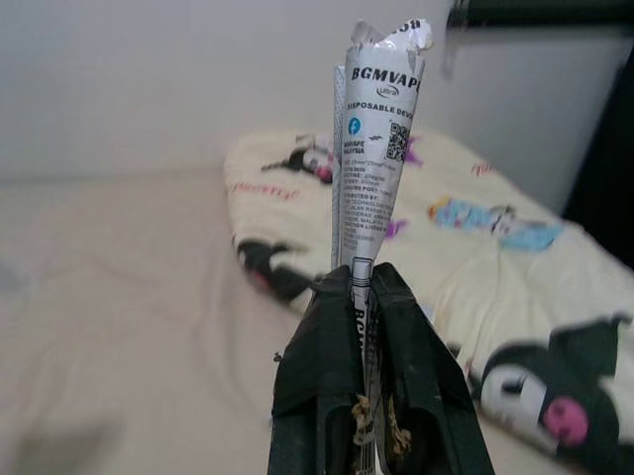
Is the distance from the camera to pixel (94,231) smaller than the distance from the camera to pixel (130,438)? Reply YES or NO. NO
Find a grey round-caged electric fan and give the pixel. The camera can't see the grey round-caged electric fan from here.
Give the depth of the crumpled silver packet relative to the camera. Around 10 centimeters.
